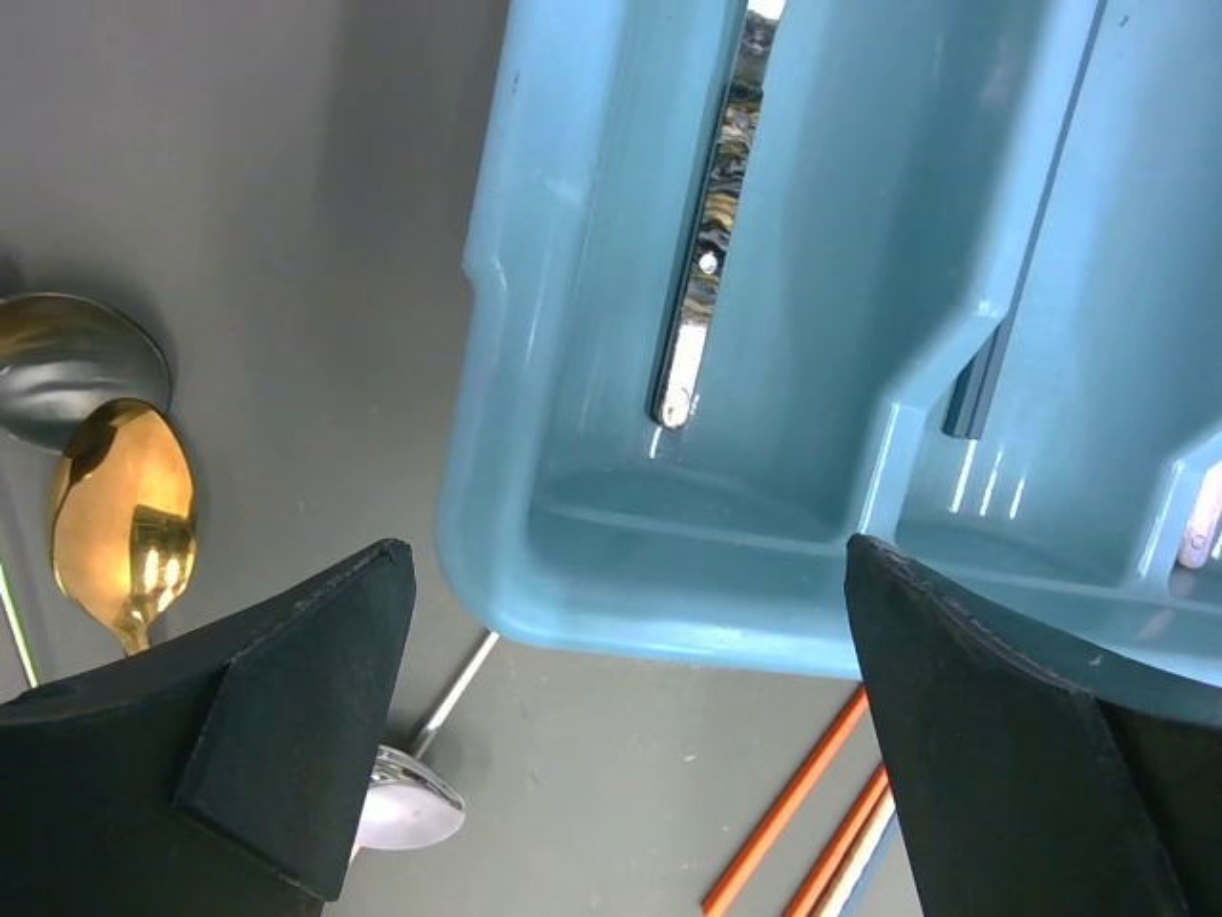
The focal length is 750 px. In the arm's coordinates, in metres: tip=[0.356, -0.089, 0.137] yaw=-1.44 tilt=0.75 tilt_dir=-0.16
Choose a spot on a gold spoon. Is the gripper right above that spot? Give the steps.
Gold spoon: at (125, 488)
Going straight down, the gripper lands at: (567, 491)
Gap right in the image: about -0.128 m
Gap up in the image: about 0.000 m
Image right, in the arm's axes = (cos(yaw), sin(yaw)) = (cos(-1.44), sin(-1.44)) = (0.130, -0.991)
Image up, in the arm's axes = (-sin(yaw), cos(yaw)) = (0.991, 0.130)
Move = gap right * image right + gap up * image up = -0.128 * (0.130, -0.991) + 0.000 * (0.991, 0.130) = (-0.017, 0.127) m
Goal = tip + move = (0.356, -0.089) + (-0.017, 0.127) = (0.339, 0.038) m
Length of the move = sqrt((-0.017)^2 + 0.127^2) = 0.128 m
Lined up (within 0.02 m)? 0.128 >= 0.02, so no
